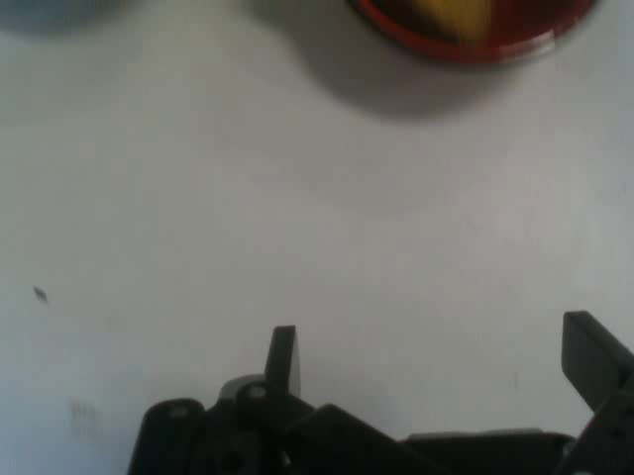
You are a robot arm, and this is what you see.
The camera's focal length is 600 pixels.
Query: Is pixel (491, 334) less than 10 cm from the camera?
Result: No
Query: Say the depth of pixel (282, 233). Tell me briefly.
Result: Around 29.1 cm.
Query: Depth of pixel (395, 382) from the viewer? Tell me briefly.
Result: Its depth is about 28.2 cm.
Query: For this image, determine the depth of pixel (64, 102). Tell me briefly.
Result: Roughly 30.1 cm.
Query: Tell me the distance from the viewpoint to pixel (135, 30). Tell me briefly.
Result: I'd estimate 30.5 cm.
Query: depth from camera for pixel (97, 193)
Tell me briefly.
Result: 29.4 cm or so.
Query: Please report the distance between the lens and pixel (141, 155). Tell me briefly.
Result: Depth: 29.6 cm.
